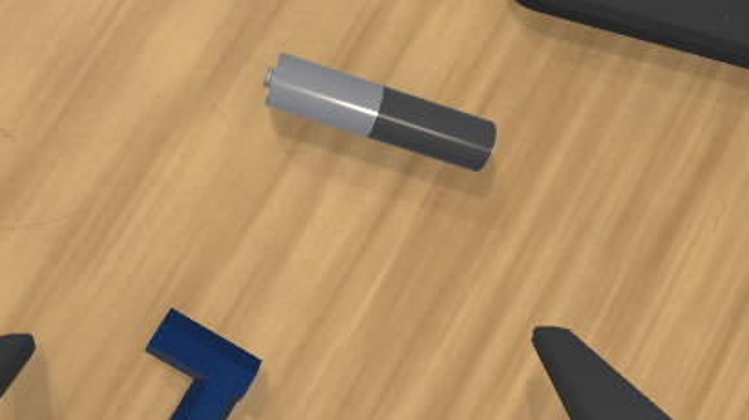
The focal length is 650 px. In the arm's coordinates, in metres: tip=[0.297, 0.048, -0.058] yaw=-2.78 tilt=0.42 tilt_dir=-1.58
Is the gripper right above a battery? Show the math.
Battery: pixel (379, 112)
Where the gripper would land: (279, 331)
Error right in the picture ≈ 0.019 m
Error up in the picture ≈ 0.041 m
Picture right, in the arm's axes = (cos(yaw), sin(yaw)) = (cos(-2.78), sin(-2.78)) = (-0.935, -0.354)
Picture up, in the arm's axes = (-sin(yaw), cos(yaw)) = (0.354, -0.935)
Move = error right · picture right + error up · picture up = 0.019 · (-0.935, -0.354) + 0.041 · (0.354, -0.935) = (-0.003, -0.045) m
Target = tip + move = (0.297, 0.048) + (-0.003, -0.045) = (0.294, 0.003) m
Length of the move = √((-0.003)² + (-0.045)²) = 0.045 m
Lined up (within 0.02 m)? 0.045 ≥ 0.02, so no
